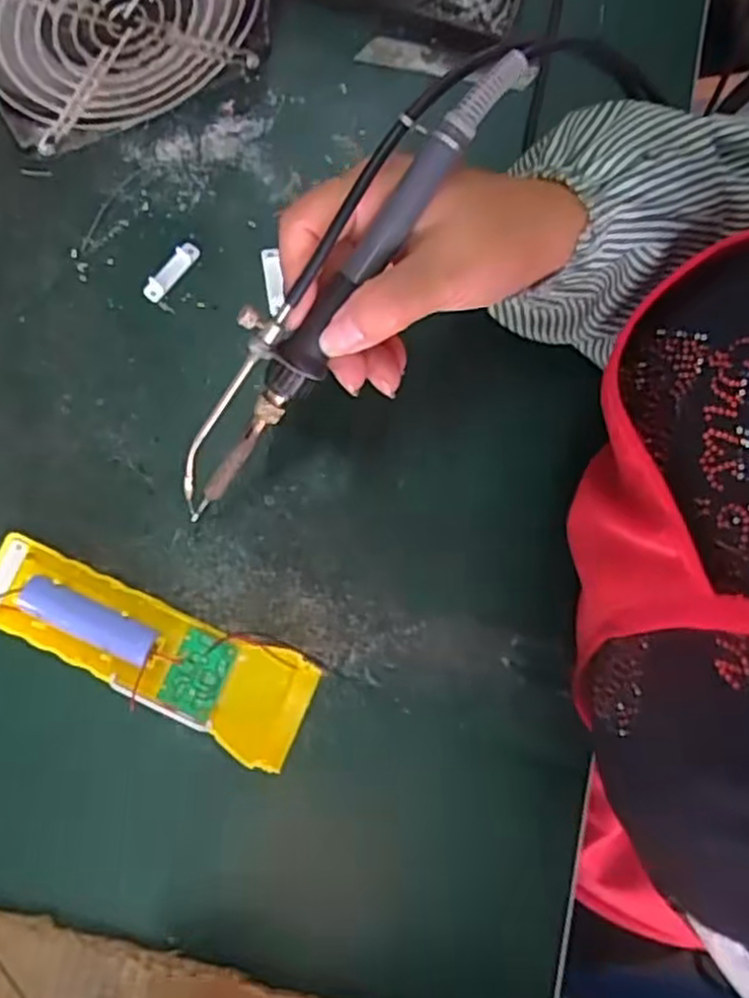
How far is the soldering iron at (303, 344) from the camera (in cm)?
29.1
